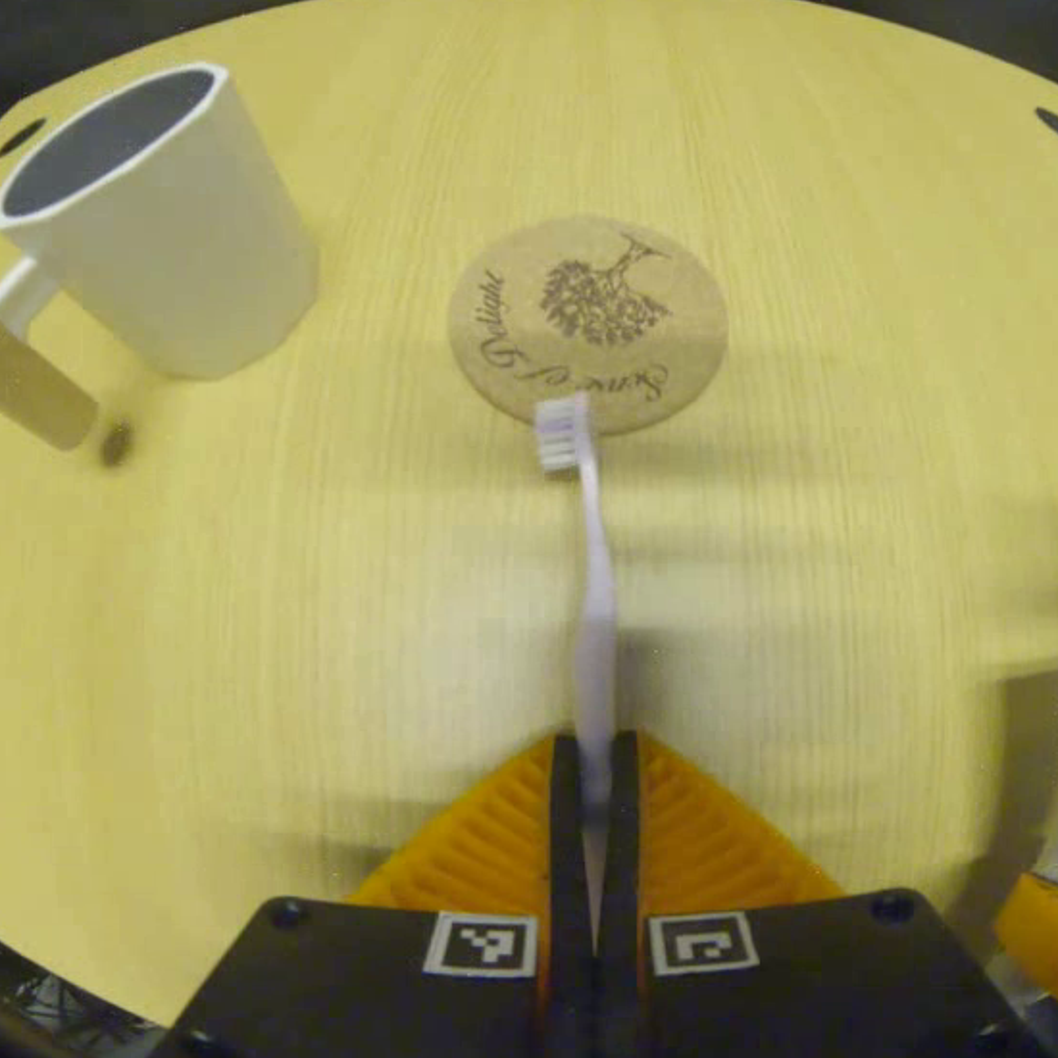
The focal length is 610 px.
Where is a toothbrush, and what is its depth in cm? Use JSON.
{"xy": [562, 418], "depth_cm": 17.0}
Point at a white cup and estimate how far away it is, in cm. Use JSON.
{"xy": [143, 206], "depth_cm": 10.6}
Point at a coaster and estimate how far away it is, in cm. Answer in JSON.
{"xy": [545, 318], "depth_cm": 19.5}
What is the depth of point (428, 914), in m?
0.07
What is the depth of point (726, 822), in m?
0.10
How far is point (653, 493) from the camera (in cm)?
17.8
